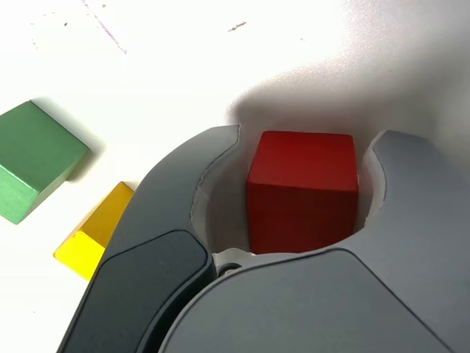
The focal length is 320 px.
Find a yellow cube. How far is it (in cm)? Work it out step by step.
Pixel: (80, 251)
Endpoints: (71, 268), (127, 186)
Span in the image = sqrt((127 - 71)^2 + (268 - 186)^2) = 99 px
Physical span ≈ 5.5 cm
Depth = focal length * physical span / span in the image = 320 * 5.5 / 99 = 17.8 cm
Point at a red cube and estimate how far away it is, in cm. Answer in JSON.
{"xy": [301, 183], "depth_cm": 10.9}
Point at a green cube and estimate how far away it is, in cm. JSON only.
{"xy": [31, 153], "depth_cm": 15.7}
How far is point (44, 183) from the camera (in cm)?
15.4
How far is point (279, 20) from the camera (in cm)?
12.1
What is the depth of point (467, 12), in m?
0.106
